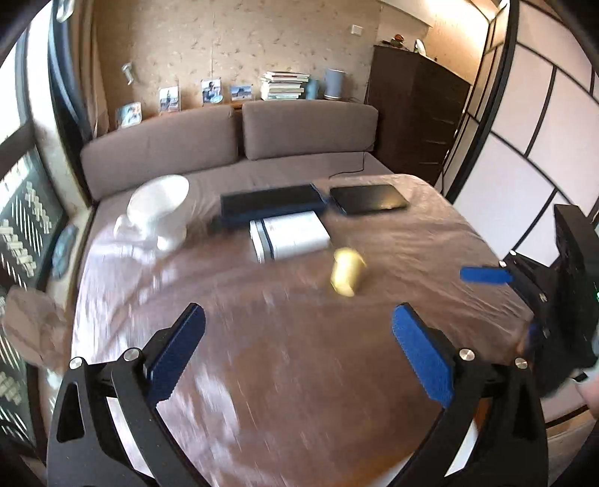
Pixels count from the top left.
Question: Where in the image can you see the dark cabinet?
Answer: [415, 112]

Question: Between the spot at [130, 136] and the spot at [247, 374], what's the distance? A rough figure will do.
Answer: About 1250 millimetres

